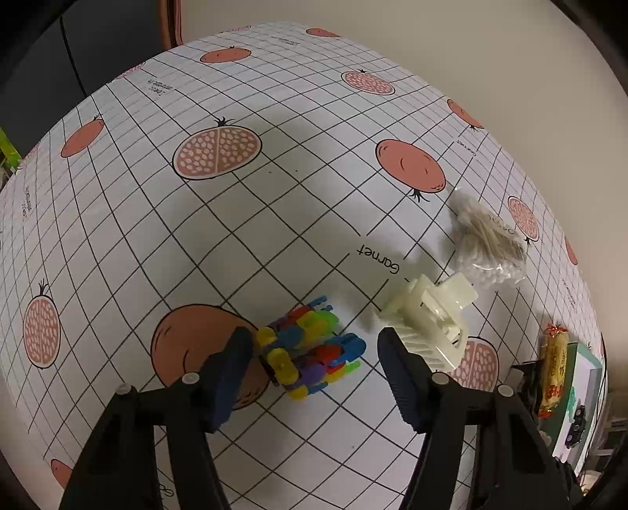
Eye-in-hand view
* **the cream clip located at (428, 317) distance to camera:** 11 centimeters.
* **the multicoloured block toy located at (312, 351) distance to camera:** 9 centimeters.
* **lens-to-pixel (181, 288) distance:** 13 centimeters.
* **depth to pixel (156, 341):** 11 centimeters.
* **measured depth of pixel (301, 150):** 17 centimeters.
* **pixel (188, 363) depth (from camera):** 11 centimeters.
